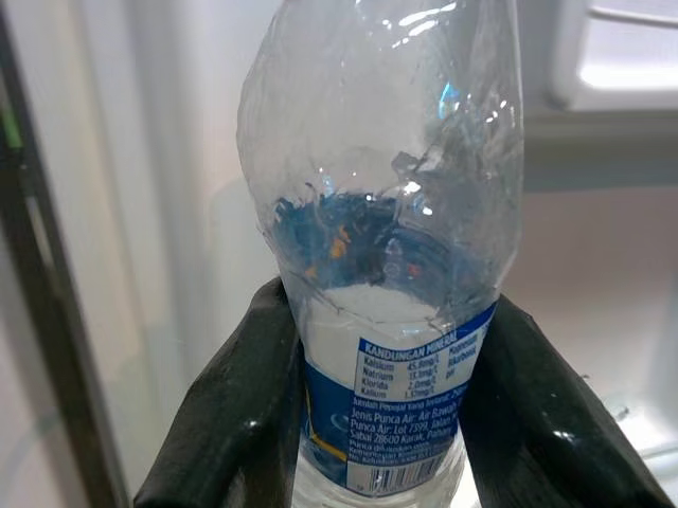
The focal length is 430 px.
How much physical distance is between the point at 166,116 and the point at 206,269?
0.06 m

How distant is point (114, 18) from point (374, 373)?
12.8cm

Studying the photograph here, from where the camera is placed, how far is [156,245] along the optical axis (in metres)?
0.15

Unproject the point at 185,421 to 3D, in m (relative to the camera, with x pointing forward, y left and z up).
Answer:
(0.059, 0.022, -0.023)

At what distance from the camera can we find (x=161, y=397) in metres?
0.18

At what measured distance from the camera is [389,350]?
0.06 metres

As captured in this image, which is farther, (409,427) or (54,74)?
(54,74)

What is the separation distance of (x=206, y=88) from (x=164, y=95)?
1.4cm

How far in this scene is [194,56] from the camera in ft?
0.47

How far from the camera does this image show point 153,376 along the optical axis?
0.574 feet

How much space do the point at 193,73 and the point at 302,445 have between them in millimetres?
124

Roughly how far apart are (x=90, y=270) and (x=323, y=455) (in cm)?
12.3

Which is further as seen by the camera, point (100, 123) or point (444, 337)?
point (100, 123)

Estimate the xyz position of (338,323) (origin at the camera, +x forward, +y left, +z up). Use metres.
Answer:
(0.065, 0.001, -0.011)

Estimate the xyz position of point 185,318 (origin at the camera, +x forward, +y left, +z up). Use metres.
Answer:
(0.167, 0.061, -0.025)

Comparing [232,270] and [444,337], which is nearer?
[444,337]

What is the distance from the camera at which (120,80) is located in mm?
132

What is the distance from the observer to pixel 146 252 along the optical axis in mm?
154

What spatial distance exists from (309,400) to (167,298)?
10.5 cm

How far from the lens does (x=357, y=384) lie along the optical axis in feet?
0.22

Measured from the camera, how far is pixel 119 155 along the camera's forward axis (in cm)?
14.1
